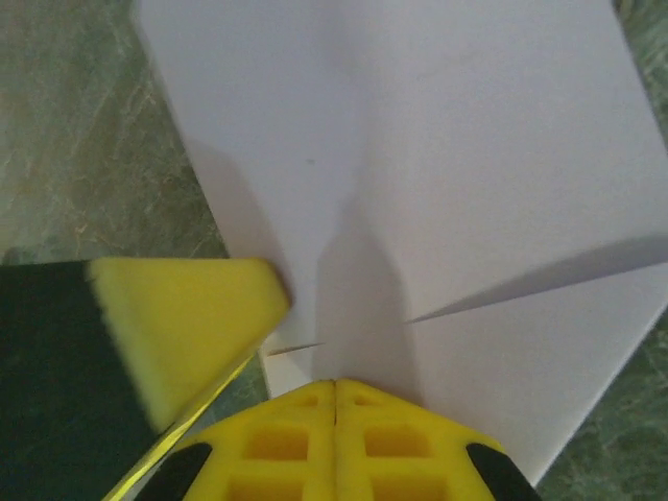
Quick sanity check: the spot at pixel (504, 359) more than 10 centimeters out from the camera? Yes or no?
No.
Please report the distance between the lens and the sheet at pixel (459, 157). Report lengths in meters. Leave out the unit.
0.076
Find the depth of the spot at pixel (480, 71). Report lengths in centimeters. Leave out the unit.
7.2
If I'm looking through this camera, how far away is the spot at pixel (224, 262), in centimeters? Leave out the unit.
9.4
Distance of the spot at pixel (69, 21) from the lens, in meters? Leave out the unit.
0.169
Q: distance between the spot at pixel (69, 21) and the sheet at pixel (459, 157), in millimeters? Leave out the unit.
182
